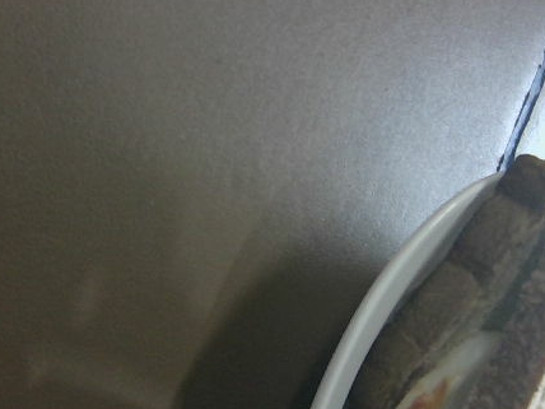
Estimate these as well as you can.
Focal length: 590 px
> Out of pixel (493,142) and pixel (392,377), which is closer in?
pixel (392,377)
> How far is pixel (57,92) from where the picture was taken? Measure in cm.
approximately 12.6cm
> How far from the camera would you say pixel (321,159) is? Measure in cm.
approximately 18.4cm
